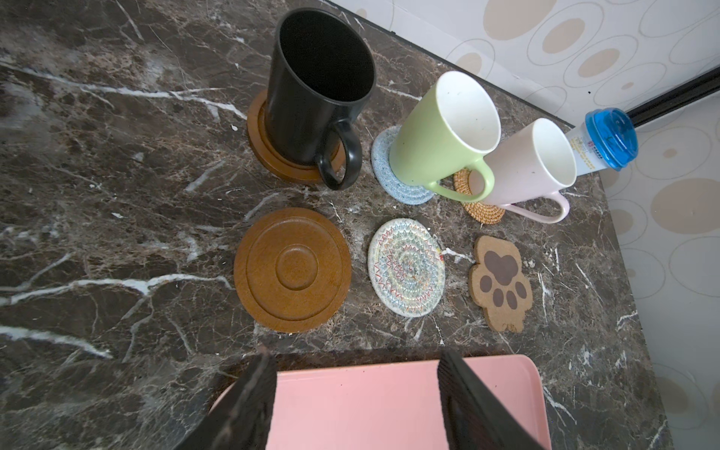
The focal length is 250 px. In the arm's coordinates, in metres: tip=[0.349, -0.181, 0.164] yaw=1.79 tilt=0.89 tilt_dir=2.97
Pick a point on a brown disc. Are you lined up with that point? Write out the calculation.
Brown disc: pixel (269, 155)
Spot straight below the gripper: (285, 339)
Offset right in the image ≈ -0.033 m
Offset up in the image ≈ 0.161 m
Image right, in the arm's axes = (cos(yaw), sin(yaw)) = (cos(1.79), sin(1.79)) = (-0.217, 0.976)
Image up, in the arm's axes = (-sin(yaw), cos(yaw)) = (-0.976, -0.217)
Move = offset right × image right + offset up × image up = -0.033 × (-0.217, 0.976) + 0.161 × (-0.976, -0.217) = (-0.150, -0.067) m
Target = tip + move = (0.349, -0.181) + (-0.150, -0.067) = (0.199, -0.248) m
Length of the move = √((-0.150)² + (-0.067)²) = 0.164 m
Lined up (within 0.02 m)? 0.164 ≥ 0.02, so no
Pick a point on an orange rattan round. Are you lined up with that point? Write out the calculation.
Orange rattan round: pixel (482, 210)
Spot straight below the gripper: (285, 339)
Offset right in the image ≈ 0.268 m
Offset up in the image ≈ 0.155 m
Image right, in the arm's axes = (cos(yaw), sin(yaw)) = (cos(1.79), sin(1.79)) = (-0.217, 0.976)
Image up, in the arm's axes = (-sin(yaw), cos(yaw)) = (-0.976, -0.217)
Move = offset right × image right + offset up × image up = 0.268 × (-0.217, 0.976) + 0.155 × (-0.976, -0.217) = (-0.209, 0.228) m
Target = tip + move = (0.349, -0.181) + (-0.209, 0.228) = (0.140, 0.047) m
Length of the move = √((-0.209)² + 0.228²) = 0.309 m
Lined up (within 0.02 m)? 0.309 ≥ 0.02, so no
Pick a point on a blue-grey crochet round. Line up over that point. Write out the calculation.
Blue-grey crochet round: pixel (390, 178)
Spot straight below the gripper: (285, 339)
Offset right in the image ≈ 0.110 m
Offset up in the image ≈ 0.169 m
Image right, in the arm's axes = (cos(yaw), sin(yaw)) = (cos(1.79), sin(1.79)) = (-0.217, 0.976)
Image up, in the arm's axes = (-sin(yaw), cos(yaw)) = (-0.976, -0.217)
Move = offset right × image right + offset up × image up = 0.110 × (-0.217, 0.976) + 0.169 × (-0.976, -0.217) = (-0.189, 0.071) m
Target = tip + move = (0.349, -0.181) + (-0.189, 0.071) = (0.160, -0.110) m
Length of the move = √((-0.189)² + 0.071²) = 0.202 m
Lined up before moving (within 0.02 m)? 0.202 ≥ 0.02, so no
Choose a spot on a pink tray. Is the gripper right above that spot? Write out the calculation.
Pink tray: pixel (506, 373)
Spot straight below the gripper: (285, 339)
Offset right in the image ≈ 0.273 m
Offset up in the image ≈ -0.047 m
Image right, in the arm's axes = (cos(yaw), sin(yaw)) = (cos(1.79), sin(1.79)) = (-0.217, 0.976)
Image up, in the arm's axes = (-sin(yaw), cos(yaw)) = (-0.976, -0.217)
Move = offset right × image right + offset up × image up = 0.273 × (-0.217, 0.976) + (-0.047) × (-0.976, -0.217) = (-0.013, 0.277) m
Target = tip + move = (0.349, -0.181) + (-0.013, 0.277) = (0.336, 0.096) m
Length of the move = √((-0.013)² + 0.277²) = 0.277 m
Lined up (within 0.02 m)? 0.277 ≥ 0.02, so no
